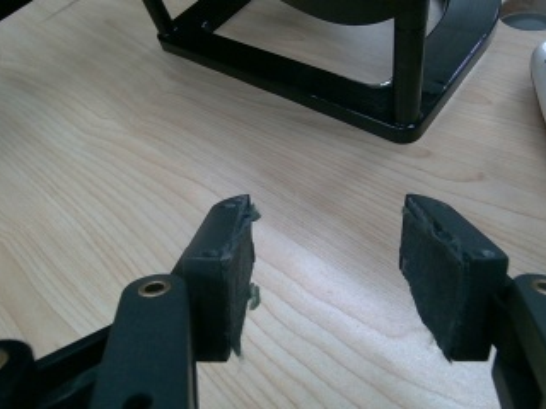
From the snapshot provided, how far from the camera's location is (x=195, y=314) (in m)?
0.074

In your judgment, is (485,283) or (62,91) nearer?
(485,283)

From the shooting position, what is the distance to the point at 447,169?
21.5 cm

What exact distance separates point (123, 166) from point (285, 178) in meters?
0.129

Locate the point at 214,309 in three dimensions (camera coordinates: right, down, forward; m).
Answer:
(-0.011, 0.021, 0.074)

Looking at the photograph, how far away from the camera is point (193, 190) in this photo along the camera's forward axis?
25.6 centimetres

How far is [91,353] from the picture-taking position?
67 mm

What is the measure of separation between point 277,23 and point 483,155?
225 mm

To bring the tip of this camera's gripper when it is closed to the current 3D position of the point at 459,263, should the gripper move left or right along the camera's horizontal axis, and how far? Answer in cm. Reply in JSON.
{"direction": "right", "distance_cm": 2.0}

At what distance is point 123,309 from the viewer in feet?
0.212

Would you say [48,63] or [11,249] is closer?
[11,249]

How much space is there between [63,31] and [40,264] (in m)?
0.310

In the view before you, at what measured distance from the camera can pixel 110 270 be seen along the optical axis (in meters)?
0.238

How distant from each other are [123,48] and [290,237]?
0.951 feet

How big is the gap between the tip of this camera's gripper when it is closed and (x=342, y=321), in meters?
0.091

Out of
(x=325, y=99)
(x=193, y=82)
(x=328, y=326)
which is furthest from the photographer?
(x=193, y=82)

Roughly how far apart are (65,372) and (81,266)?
0.661 ft

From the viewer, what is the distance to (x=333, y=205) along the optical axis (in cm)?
22.2

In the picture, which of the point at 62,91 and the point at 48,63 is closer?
the point at 62,91

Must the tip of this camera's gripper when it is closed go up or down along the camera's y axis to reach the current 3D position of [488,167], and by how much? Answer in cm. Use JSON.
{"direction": "up", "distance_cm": 2.8}

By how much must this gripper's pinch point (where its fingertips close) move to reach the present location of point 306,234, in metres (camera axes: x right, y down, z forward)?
(0.003, 0.011, 0.104)

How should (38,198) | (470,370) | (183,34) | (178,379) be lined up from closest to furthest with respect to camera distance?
1. (178,379)
2. (470,370)
3. (38,198)
4. (183,34)

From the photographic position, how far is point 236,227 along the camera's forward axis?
0.280 feet

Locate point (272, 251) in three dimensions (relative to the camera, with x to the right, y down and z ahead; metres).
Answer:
(0.000, 0.027, 0.215)

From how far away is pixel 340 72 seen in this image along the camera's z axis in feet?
0.931

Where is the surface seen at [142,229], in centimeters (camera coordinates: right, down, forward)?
(-8.5, 1.6, 24.9)

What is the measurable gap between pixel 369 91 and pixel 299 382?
0.609ft
